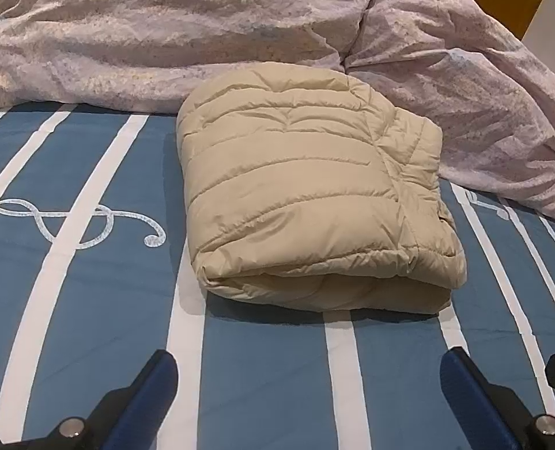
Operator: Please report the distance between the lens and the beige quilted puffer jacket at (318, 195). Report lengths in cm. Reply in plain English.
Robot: Looking through the camera, the beige quilted puffer jacket at (318, 195) is about 30.4 centimeters away.
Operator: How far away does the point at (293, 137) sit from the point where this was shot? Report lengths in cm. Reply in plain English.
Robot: In camera coordinates, the point at (293, 137) has a depth of 34.5 centimeters.
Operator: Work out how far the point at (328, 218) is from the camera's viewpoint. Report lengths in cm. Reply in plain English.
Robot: The range from the camera to the point at (328, 218) is 29.3 centimeters.
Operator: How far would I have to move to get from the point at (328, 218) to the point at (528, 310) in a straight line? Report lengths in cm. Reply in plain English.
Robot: The Euclidean distance from the point at (328, 218) to the point at (528, 310) measures 32.1 centimeters.
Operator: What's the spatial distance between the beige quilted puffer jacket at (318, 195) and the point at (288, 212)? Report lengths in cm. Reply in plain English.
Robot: The 3D distance between the beige quilted puffer jacket at (318, 195) and the point at (288, 212) comes to 3.1 centimeters.
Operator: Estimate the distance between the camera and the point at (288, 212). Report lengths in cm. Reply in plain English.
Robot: Relative to the camera, the point at (288, 212) sits at a depth of 29.6 centimeters.
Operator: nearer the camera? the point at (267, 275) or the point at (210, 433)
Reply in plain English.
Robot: In this photo, of the point at (267, 275) and the point at (210, 433), the one closer to the camera is the point at (210, 433).
